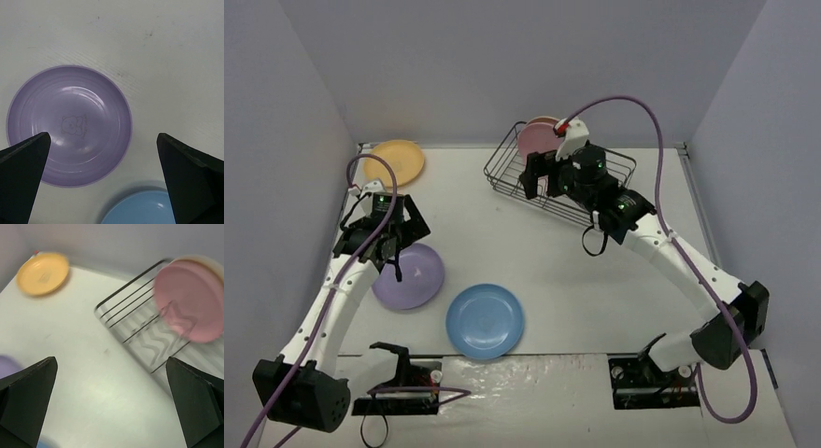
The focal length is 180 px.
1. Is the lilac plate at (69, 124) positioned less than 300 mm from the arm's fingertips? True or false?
True.
